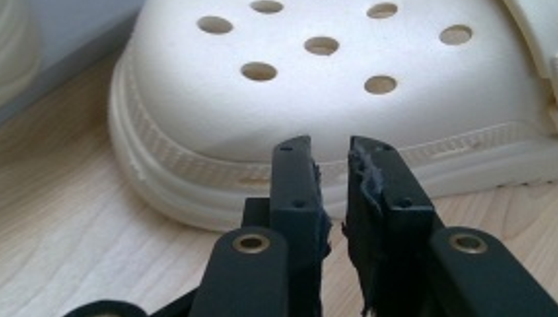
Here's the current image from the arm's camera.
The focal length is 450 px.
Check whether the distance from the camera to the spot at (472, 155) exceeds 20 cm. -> no
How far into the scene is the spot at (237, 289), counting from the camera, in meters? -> ~0.061 m
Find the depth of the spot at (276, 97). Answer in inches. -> ~4.4 in
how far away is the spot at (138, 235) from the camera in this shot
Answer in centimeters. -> ~16.1 cm
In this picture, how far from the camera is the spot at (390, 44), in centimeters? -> ~12.4 cm
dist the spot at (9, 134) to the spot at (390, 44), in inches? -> ~5.5 in
